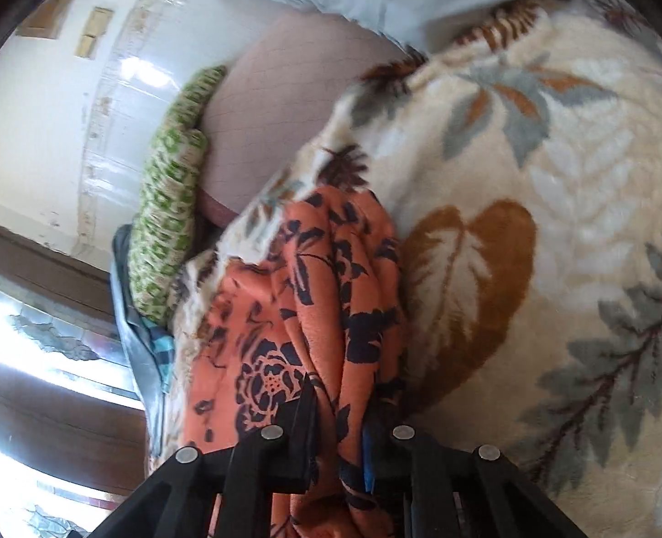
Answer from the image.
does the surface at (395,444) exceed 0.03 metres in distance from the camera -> yes
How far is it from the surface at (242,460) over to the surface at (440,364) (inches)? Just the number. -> 4.7
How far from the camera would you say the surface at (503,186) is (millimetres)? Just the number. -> 149
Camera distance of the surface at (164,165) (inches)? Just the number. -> 16.0
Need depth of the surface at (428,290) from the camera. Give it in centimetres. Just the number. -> 17.1
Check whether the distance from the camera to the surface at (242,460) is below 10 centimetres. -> yes
